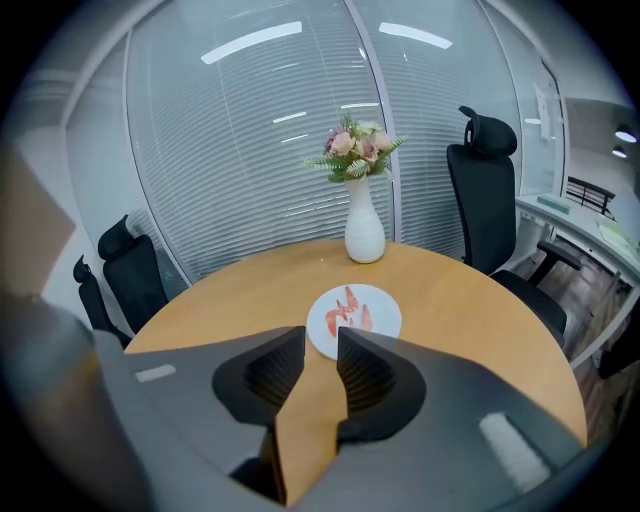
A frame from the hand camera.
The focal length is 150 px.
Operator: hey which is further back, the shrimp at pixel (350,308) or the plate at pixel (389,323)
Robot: the shrimp
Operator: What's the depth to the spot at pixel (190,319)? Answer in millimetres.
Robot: around 307 millimetres
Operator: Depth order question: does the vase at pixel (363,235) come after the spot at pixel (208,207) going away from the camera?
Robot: no
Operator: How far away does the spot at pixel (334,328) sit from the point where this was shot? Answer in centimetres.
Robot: around 22.4 centimetres
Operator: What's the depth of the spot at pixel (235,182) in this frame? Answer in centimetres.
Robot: around 49.7 centimetres
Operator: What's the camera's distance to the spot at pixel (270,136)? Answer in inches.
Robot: around 16.9 inches
